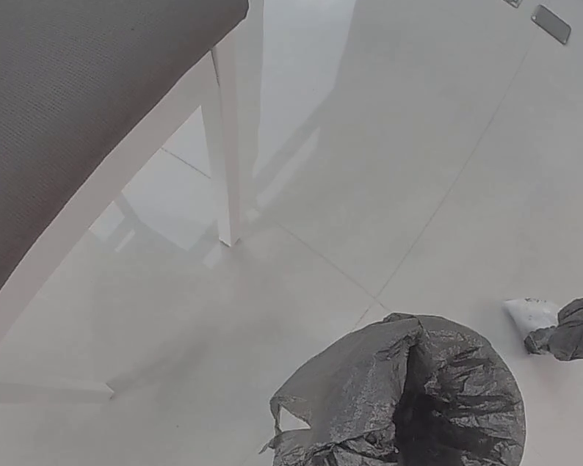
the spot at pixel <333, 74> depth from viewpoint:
834 millimeters
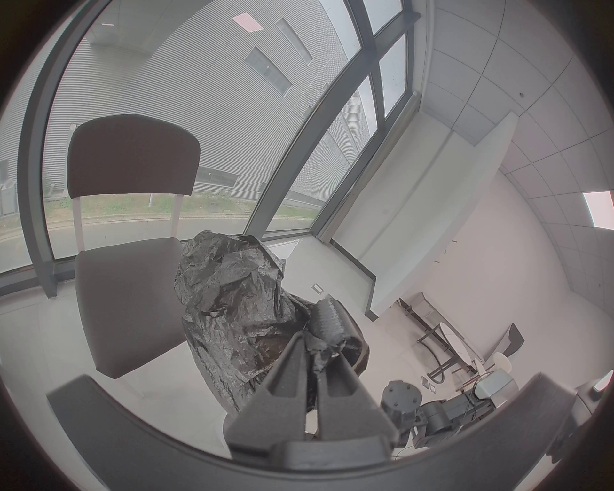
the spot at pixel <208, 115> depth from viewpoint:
604 millimeters
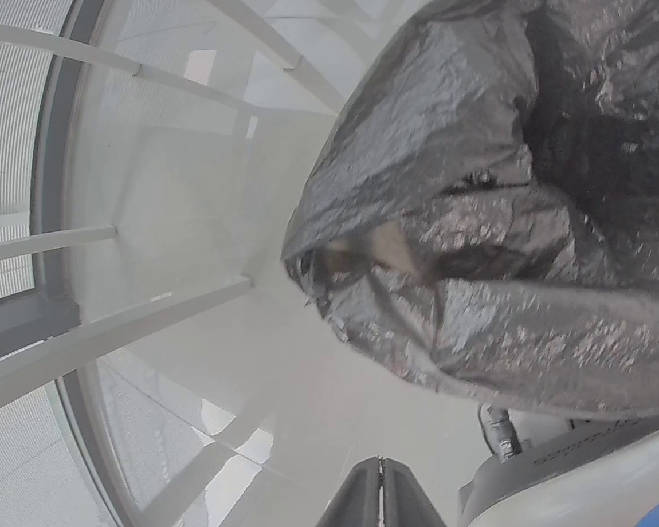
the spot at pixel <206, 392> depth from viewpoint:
546 millimeters
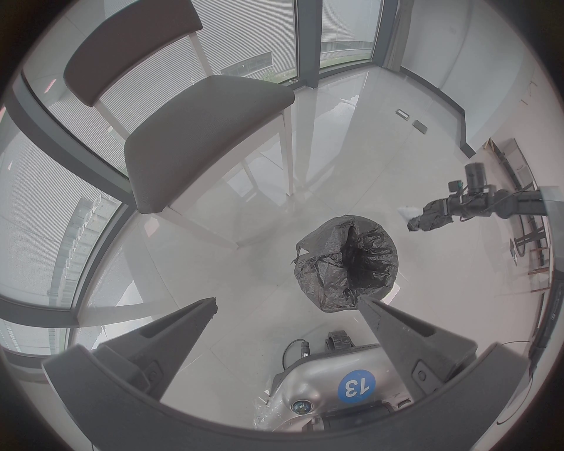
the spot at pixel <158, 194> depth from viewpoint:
194 millimeters
